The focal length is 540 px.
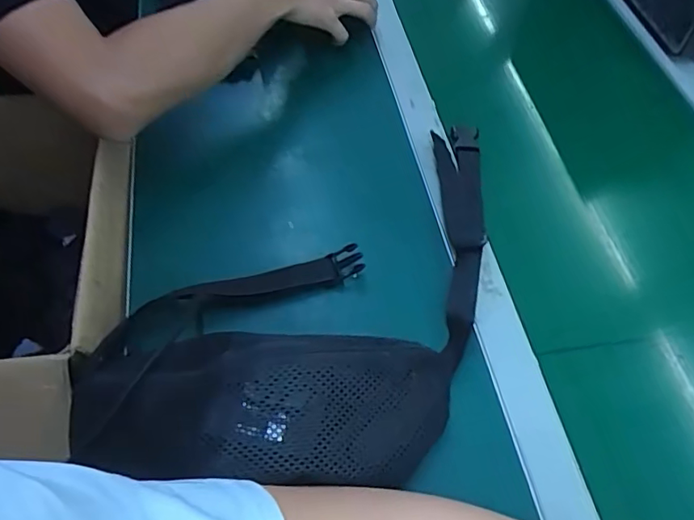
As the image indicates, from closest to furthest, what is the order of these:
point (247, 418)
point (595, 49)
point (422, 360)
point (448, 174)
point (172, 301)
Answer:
point (247, 418)
point (422, 360)
point (172, 301)
point (448, 174)
point (595, 49)

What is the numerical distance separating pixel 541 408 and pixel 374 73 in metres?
0.439

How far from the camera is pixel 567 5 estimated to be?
1.349m

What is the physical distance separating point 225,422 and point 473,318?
0.218 meters

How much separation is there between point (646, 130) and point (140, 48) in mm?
1394

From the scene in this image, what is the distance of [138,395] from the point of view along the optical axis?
361 millimetres

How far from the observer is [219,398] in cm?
35.1

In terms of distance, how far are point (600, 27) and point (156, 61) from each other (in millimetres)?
1310

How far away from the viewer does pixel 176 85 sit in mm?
480

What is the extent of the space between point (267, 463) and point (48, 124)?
535mm

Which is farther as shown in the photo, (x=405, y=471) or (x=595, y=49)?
(x=595, y=49)

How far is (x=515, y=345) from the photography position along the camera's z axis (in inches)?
18.95

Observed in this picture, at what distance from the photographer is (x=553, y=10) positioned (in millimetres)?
1390

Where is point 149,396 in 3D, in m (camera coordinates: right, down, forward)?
(-0.132, 0.091, 0.360)

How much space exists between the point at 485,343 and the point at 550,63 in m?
1.368

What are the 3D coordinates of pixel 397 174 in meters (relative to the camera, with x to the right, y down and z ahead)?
(0.058, -0.098, 0.618)

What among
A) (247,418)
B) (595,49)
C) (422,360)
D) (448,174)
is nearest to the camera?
(247,418)

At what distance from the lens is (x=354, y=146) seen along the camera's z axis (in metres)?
0.671

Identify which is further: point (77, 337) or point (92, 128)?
point (92, 128)

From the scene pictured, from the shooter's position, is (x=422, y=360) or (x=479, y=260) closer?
(x=422, y=360)

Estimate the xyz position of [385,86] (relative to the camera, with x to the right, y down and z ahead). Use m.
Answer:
(0.048, -0.213, 0.664)

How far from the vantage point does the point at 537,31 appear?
149.8 centimetres

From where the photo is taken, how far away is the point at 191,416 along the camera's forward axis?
34.9 cm
